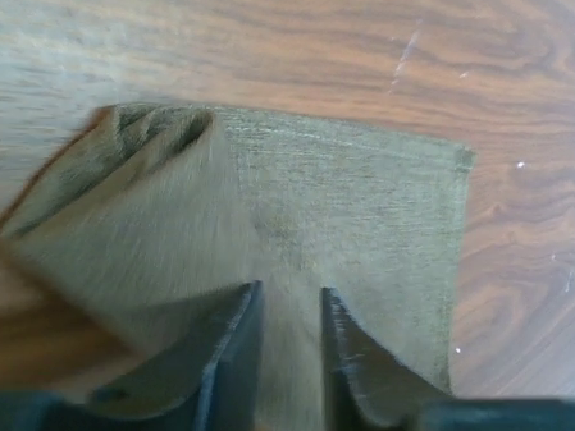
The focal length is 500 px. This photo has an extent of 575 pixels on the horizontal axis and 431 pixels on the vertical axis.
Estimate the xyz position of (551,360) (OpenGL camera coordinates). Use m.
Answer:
(0.252, -0.138, -0.459)

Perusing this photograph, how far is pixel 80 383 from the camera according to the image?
155 mm

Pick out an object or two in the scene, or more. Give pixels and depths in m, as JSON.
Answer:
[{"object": "napkin", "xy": [336, 193], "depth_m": 0.218}]

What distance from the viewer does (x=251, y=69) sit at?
18.2 cm

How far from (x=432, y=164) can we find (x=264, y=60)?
12.3cm

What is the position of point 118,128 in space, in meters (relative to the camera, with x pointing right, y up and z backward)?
(-0.050, 0.026, -0.151)

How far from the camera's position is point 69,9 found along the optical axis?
0.139 meters

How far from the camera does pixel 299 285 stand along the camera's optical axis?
0.693 feet

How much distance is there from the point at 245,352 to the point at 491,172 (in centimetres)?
26.1

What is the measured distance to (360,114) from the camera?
225mm

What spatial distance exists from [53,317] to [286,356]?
85mm

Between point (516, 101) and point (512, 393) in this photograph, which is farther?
point (512, 393)

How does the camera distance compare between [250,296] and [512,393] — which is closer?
[250,296]

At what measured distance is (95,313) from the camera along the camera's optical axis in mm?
150

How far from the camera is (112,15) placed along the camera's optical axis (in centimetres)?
14.7

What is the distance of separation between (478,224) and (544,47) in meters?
0.149

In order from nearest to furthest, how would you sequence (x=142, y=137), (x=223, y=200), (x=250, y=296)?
(x=250, y=296), (x=142, y=137), (x=223, y=200)

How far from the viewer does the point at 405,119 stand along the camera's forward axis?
248 mm
